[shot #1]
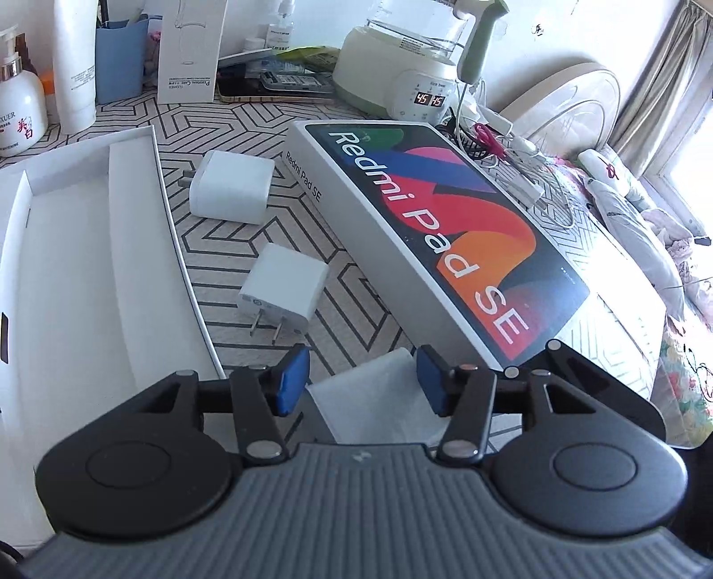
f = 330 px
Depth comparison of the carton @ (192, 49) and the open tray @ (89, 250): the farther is the carton.
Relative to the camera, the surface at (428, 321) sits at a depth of 19.0 cm.
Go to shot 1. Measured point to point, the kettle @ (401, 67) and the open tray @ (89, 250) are 36.8 cm apart.
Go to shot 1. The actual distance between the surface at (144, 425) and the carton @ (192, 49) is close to 36.8 cm.
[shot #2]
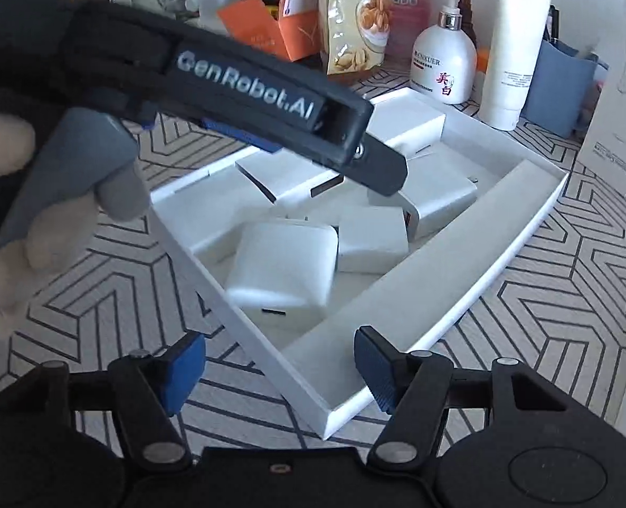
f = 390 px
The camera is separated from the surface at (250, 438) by 16.6 cm.
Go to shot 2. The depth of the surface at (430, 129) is 31.1 cm.
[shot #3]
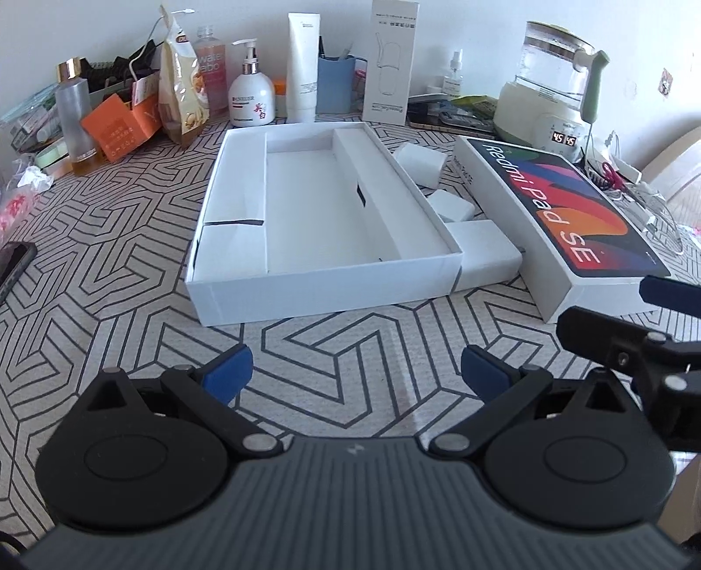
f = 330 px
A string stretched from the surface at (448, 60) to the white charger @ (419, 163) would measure 36.8 cm.
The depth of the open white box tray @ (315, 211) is 28.6 cm.
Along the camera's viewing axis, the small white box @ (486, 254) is 22.1 cm out.
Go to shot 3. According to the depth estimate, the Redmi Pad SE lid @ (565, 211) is 25.9 cm from the camera.
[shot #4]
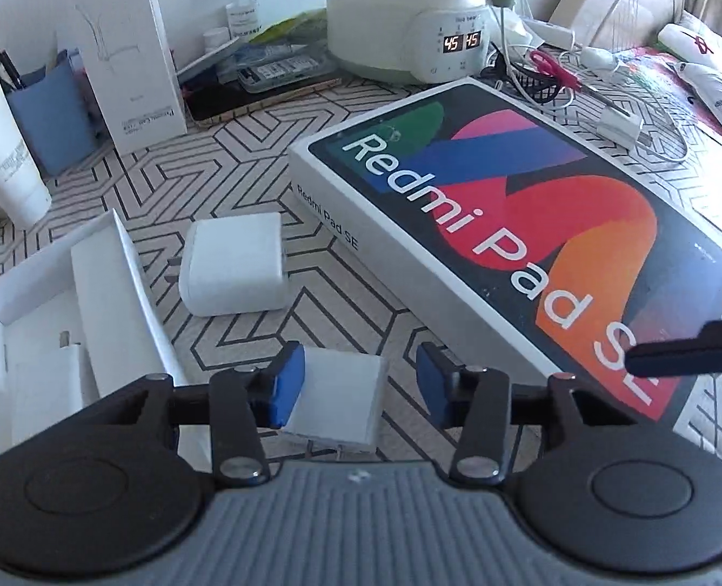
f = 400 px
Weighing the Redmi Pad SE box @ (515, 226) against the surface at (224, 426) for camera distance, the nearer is the surface at (224, 426).
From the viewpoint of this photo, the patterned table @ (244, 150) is 30.2 cm away.
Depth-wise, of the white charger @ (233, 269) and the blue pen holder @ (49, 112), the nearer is the white charger.
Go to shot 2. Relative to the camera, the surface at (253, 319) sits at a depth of 18.9 cm.
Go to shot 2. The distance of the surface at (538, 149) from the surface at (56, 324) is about 44.8 cm.
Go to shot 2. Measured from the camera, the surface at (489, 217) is 22.8 cm away.
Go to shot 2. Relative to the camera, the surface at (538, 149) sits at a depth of 35.4 cm.
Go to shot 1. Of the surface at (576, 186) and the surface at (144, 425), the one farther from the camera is the surface at (576, 186).
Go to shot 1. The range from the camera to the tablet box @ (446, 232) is 22.3 cm.
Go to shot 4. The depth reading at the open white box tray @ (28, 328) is 19.9 cm.
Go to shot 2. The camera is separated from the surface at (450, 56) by 36.4 cm.
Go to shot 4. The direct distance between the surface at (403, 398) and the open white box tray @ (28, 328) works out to 24.1 cm.
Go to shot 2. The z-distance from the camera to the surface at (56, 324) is 20.0 cm.
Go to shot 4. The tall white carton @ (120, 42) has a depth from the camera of 22.8 cm.
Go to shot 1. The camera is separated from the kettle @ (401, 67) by 33.9 cm.
